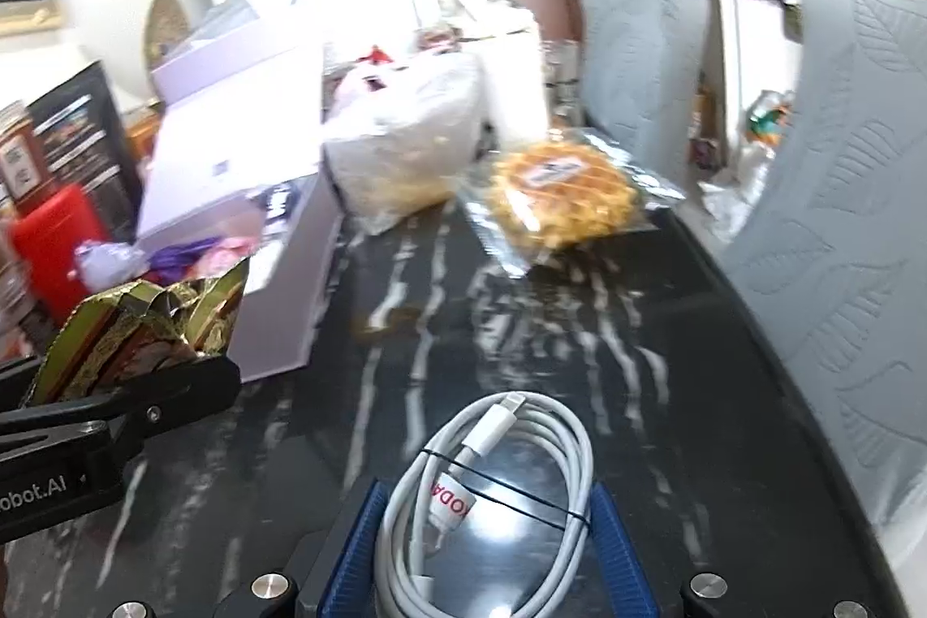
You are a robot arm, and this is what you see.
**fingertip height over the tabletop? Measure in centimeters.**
6.2 cm

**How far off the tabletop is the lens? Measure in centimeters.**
17.3 cm

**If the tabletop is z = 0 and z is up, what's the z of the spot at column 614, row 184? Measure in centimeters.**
4.7 cm

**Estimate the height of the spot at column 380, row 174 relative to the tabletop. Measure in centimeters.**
4.9 cm

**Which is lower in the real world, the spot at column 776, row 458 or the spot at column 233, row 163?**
The spot at column 776, row 458

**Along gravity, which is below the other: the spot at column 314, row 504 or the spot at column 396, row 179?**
The spot at column 314, row 504

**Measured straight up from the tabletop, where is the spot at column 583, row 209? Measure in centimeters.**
4.2 cm

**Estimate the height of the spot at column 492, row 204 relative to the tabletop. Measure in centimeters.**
4.3 cm

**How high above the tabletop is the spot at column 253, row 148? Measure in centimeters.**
8.9 cm

